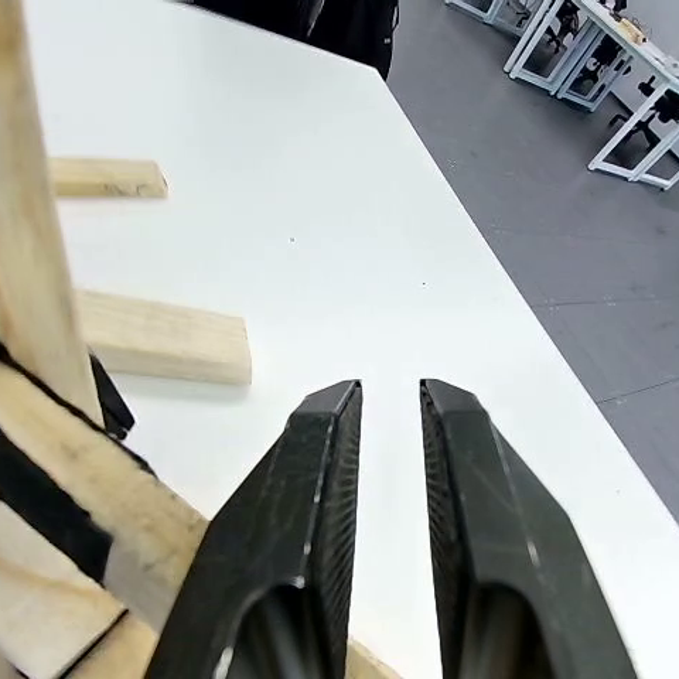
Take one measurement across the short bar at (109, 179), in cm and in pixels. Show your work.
Actual size ≈ 2.6 cm
Endpoints: (109, 158), (109, 196)
Size in pixels = 196 − 158 = 38 px
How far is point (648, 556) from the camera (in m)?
0.287
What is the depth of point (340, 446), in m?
0.072
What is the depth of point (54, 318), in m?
0.078
